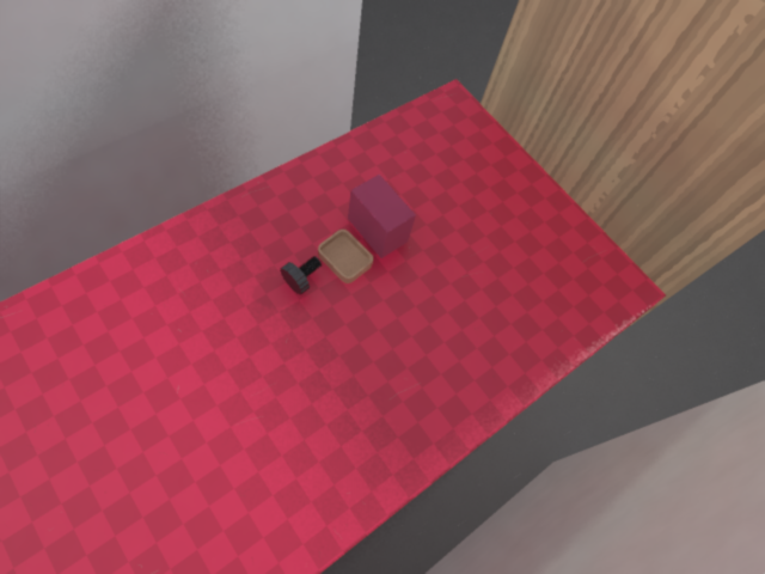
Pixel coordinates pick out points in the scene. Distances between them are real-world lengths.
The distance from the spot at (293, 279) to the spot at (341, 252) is 10.2 centimeters.
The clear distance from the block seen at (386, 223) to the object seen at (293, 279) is 8.8 centimeters.
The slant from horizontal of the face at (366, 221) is 90°.
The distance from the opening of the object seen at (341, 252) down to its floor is 1.3 centimeters.
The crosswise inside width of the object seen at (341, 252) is 5.0 centimeters.
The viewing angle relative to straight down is 27°.
